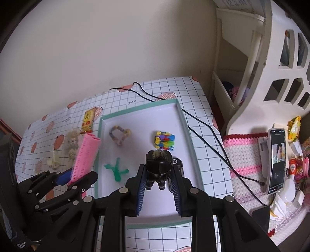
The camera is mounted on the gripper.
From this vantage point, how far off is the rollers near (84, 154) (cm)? 14.0 centimeters.
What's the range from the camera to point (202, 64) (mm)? 389 millimeters.
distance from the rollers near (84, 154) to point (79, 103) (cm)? 43.4 centimeters.
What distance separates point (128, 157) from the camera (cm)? 28.0 centimeters.
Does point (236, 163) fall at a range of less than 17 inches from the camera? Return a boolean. True
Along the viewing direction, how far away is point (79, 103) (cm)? 44.6 centimeters.
